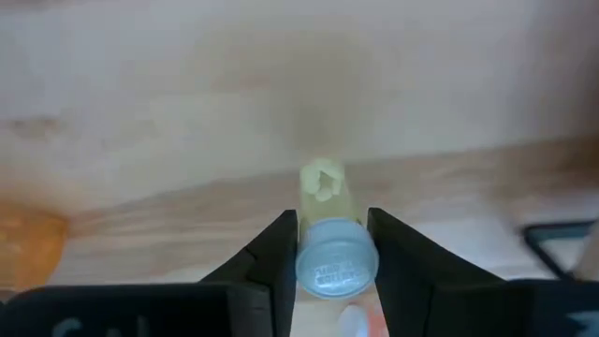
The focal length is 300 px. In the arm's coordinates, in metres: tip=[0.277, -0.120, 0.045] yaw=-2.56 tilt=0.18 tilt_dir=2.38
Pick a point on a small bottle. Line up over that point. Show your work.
Small bottle: at (338, 256)
Going straight down, the gripper lands at: (330, 224)
Offset right in the image ≈ -0.001 m
Offset up in the image ≈ 0.008 m, ignoring height (the point only appears below the landing spot because of the viewpoint)
Image right, in the arm's axes = (cos(yaw), sin(yaw)) = (cos(-2.56), sin(-2.56)) = (-0.836, -0.549)
Image up, in the arm's axes = (-sin(yaw), cos(yaw)) = (0.549, -0.836)
Move = offset right × image right + offset up × image up = -0.001 × (-0.836, -0.549) + 0.008 × (0.549, -0.836) = (0.005, -0.006) m
Target = tip + move = (0.277, -0.120) + (0.005, -0.006) = (0.282, -0.126) m
Length of the move = √(0.005² + (-0.006)²) = 0.008 m
Lined up before the move (within 0.02 m)? 0.008 < 0.02, so yes
